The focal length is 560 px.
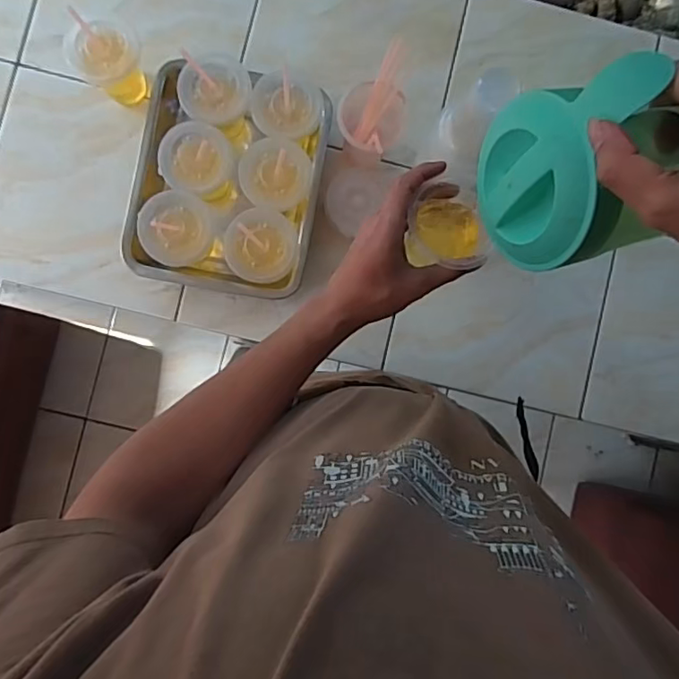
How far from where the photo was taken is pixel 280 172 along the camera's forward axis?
27.55 inches

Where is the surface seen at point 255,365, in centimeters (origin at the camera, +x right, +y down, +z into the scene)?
(-6.9, 2.2, 46.0)

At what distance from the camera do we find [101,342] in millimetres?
1415

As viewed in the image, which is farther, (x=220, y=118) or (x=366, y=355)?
(x=366, y=355)

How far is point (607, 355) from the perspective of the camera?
820 mm

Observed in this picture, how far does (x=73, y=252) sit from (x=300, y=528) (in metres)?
0.632

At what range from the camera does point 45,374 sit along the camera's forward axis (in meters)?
1.398

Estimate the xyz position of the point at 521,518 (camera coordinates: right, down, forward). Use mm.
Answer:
(109, 107, 333)

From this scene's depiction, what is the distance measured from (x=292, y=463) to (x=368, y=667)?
0.178 metres

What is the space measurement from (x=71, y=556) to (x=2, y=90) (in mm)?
726

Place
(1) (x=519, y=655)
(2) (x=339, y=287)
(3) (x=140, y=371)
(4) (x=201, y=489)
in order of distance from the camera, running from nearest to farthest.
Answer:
(1) (x=519, y=655) < (4) (x=201, y=489) < (2) (x=339, y=287) < (3) (x=140, y=371)

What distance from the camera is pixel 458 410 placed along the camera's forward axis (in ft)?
1.483

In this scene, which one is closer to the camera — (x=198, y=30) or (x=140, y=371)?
(x=198, y=30)

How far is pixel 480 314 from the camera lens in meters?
0.816

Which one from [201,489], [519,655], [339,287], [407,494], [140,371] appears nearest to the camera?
[519,655]

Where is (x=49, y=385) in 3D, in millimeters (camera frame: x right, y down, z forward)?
(-734, 117, 1409)

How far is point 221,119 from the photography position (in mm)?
700

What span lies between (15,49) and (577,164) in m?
0.798

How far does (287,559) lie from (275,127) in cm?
58.6

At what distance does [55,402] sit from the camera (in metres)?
1.412

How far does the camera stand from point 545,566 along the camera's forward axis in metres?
0.294

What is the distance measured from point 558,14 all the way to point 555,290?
0.426 metres

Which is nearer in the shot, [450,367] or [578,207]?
[578,207]
